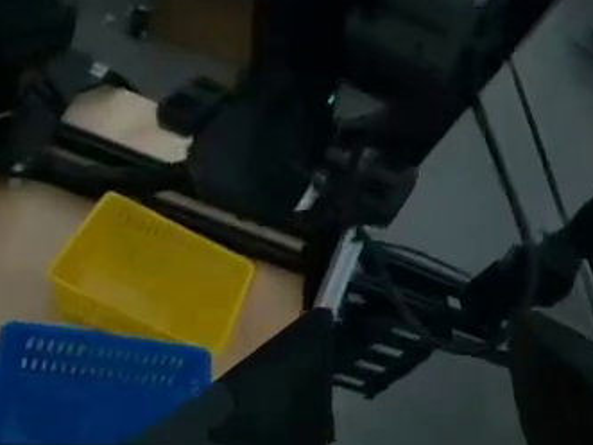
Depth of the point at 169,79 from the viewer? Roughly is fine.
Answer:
About 222 cm.
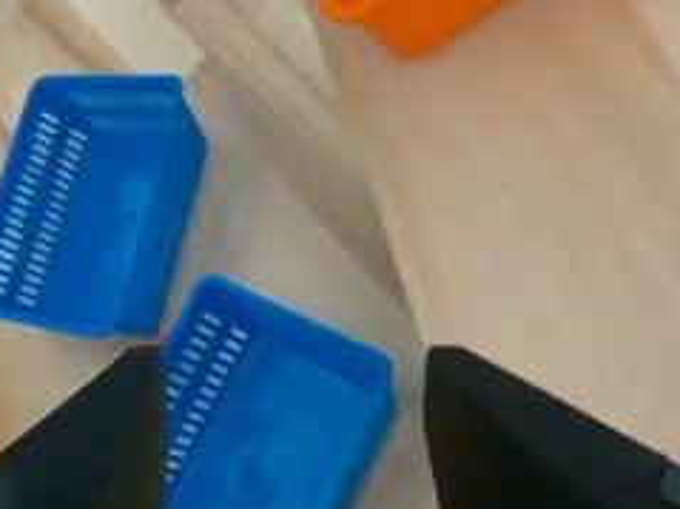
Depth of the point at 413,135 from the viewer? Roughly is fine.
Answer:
About 34 cm.
